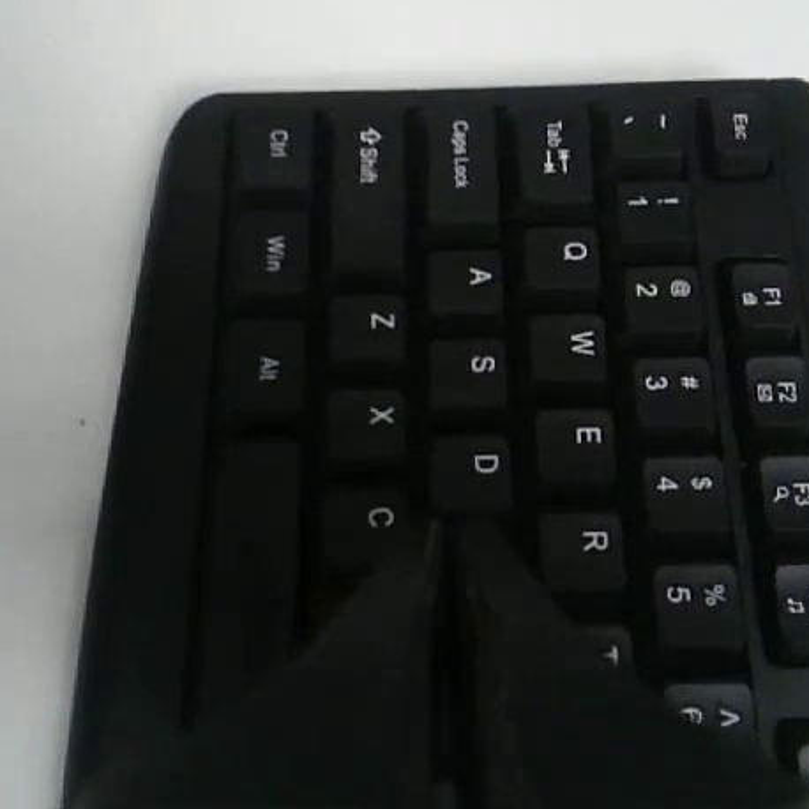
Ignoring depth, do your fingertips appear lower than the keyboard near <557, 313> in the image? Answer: Yes.
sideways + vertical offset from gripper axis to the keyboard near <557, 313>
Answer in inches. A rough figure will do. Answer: Go 1 in to the right and 1 in up.
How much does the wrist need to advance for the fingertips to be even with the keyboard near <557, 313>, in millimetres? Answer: About 63 mm, forward only.
